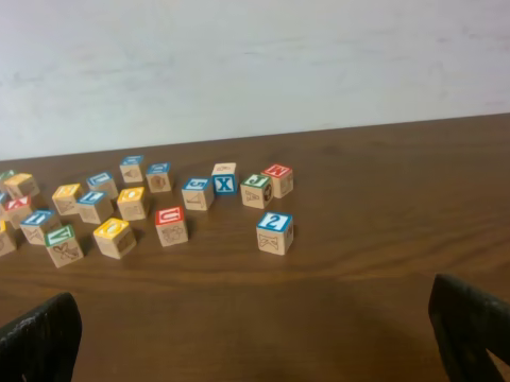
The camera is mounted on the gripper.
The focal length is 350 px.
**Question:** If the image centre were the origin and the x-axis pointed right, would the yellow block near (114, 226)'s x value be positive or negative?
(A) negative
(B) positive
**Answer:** A

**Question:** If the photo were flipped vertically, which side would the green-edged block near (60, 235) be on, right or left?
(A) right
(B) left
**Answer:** B

